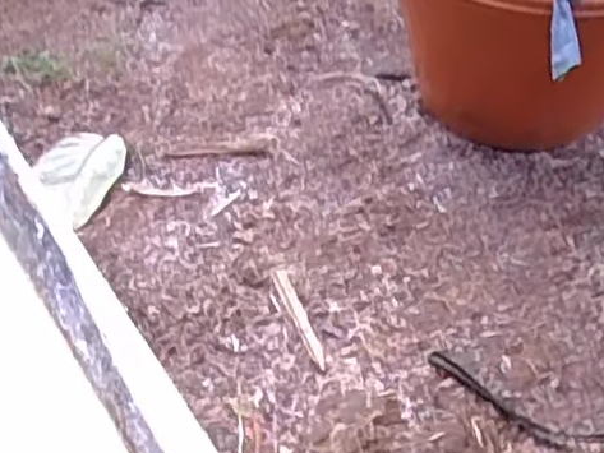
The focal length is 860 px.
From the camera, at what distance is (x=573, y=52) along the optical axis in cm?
53.6

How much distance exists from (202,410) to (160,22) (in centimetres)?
42.8

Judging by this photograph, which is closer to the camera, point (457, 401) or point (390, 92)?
point (457, 401)

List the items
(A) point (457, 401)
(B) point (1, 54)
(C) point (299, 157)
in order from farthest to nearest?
(B) point (1, 54)
(C) point (299, 157)
(A) point (457, 401)

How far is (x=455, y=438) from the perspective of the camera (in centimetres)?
53.2

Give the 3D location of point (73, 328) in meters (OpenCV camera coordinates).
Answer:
(-0.131, 0.059, 0.483)

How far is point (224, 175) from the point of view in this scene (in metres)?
0.673

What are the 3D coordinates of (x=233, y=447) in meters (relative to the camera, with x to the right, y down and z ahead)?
(-0.043, 0.135, 0.527)

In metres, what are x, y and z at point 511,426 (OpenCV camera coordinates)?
(0.125, 0.121, 0.541)

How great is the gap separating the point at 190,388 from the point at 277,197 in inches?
6.91

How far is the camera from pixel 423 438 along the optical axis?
1.740 feet

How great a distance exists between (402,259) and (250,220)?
0.114 metres

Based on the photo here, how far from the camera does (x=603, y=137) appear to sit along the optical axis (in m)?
0.713

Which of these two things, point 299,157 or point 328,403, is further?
point 299,157

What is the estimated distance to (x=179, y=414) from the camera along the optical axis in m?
0.431

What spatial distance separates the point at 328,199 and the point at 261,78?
164mm

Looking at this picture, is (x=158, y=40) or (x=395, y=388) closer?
(x=395, y=388)

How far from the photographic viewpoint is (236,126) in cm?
71.4

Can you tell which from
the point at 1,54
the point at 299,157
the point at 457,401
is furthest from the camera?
the point at 1,54

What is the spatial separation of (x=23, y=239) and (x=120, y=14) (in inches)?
15.11

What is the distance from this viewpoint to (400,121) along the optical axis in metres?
0.723

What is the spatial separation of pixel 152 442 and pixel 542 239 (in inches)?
13.38

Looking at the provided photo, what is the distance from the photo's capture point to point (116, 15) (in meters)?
0.840
